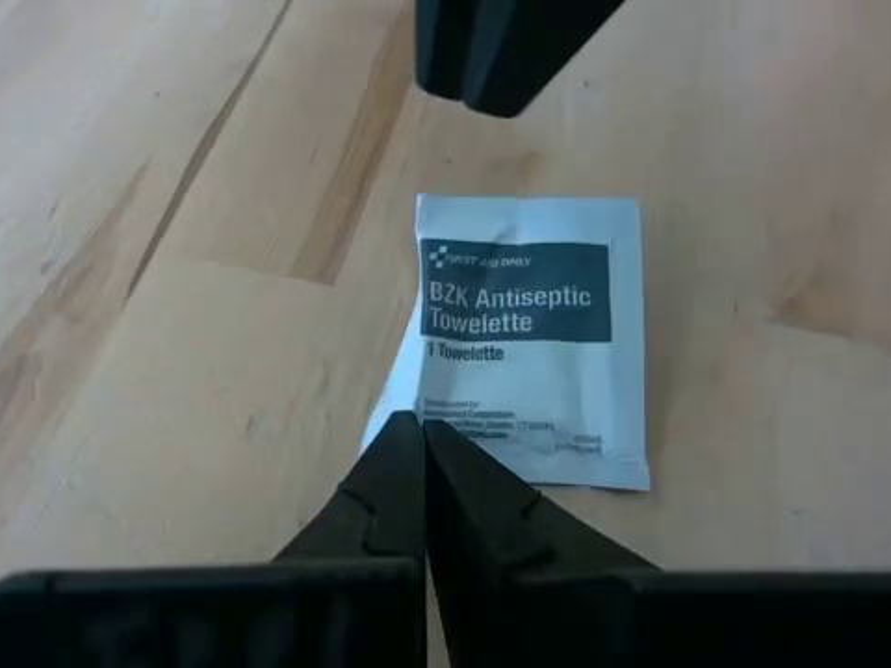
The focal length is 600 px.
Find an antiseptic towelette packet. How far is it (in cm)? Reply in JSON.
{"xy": [533, 338], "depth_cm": 11.3}
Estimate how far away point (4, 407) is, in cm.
12.1
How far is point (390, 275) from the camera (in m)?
0.128
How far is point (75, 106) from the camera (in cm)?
15.8
